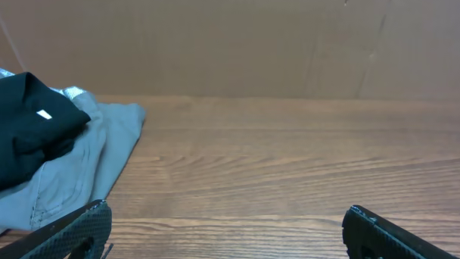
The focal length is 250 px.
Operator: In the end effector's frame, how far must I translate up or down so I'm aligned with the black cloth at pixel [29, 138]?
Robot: Down: 0.064m
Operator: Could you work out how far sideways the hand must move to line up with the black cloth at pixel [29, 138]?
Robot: Left: 0.233m
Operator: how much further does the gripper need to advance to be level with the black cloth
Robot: 0.177m
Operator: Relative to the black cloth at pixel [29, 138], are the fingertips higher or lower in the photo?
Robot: Lower
